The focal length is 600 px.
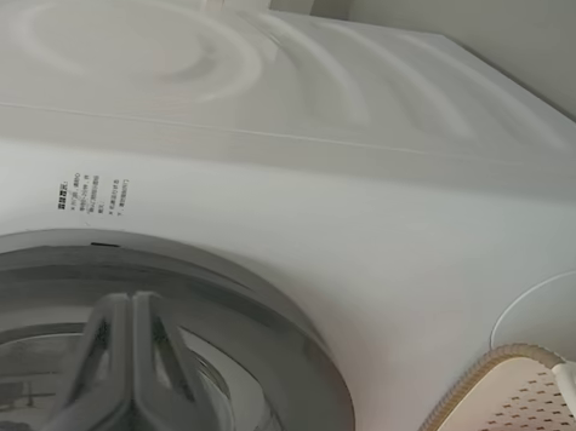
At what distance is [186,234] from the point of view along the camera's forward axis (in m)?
0.405

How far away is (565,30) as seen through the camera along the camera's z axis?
2.388 ft

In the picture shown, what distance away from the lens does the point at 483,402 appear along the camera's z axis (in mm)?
540

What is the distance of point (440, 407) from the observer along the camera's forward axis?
1.794 feet

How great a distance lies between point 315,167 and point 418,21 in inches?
24.84

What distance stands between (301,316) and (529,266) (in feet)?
0.560

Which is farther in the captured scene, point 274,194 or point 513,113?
point 513,113

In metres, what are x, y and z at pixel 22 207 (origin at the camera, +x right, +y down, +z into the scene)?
(-0.170, -0.007, 0.363)

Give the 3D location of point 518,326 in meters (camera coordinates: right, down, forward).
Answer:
(0.173, 0.088, 0.524)

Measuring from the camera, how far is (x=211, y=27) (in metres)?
0.659

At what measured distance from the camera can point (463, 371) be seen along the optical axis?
1.759 ft

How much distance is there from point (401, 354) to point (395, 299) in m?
0.056

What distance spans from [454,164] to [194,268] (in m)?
0.215

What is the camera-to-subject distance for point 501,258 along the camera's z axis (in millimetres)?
486

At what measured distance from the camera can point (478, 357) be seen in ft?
1.742

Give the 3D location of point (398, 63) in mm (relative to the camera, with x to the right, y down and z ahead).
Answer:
(110, -160, 708)

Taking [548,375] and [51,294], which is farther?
[548,375]

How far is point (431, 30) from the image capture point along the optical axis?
0.941 metres

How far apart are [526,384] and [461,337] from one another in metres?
0.065

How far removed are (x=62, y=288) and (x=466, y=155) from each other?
0.325m
